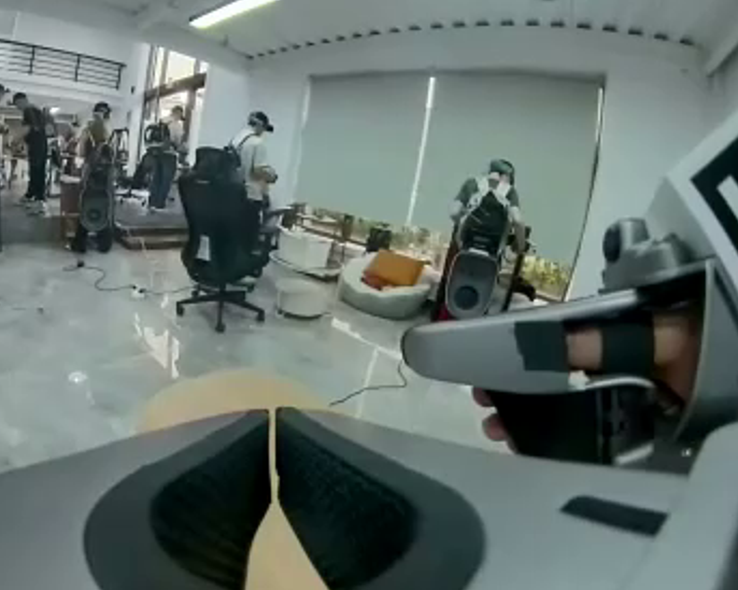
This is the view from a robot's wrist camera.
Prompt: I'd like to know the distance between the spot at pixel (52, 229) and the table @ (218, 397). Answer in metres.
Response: Approximately 3.46 m.

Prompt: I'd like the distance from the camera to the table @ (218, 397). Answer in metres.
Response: Approximately 0.79 m.

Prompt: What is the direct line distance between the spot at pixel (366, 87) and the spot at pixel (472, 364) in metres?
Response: Approximately 4.24 m.

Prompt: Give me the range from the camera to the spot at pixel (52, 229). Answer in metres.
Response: Approximately 2.36 m.

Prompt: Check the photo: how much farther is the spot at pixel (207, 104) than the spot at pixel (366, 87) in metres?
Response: Approximately 0.82 m.

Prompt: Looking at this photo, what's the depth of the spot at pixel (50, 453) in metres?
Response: Approximately 0.74 m.

